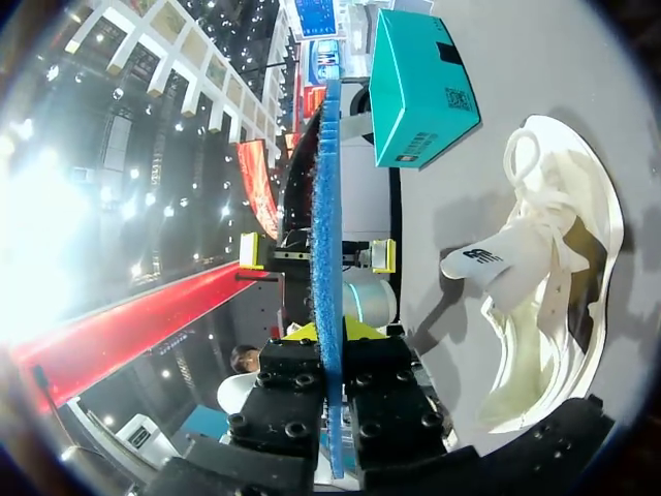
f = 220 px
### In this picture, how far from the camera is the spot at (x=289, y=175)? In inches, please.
100.9 inches

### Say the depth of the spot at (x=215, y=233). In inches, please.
224.4 inches

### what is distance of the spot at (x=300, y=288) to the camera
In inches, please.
9.1 inches

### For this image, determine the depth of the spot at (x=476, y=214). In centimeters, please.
33.1 centimeters

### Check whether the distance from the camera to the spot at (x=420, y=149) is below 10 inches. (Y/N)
N

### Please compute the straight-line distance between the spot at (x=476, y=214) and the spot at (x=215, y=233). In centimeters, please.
649.7 centimeters

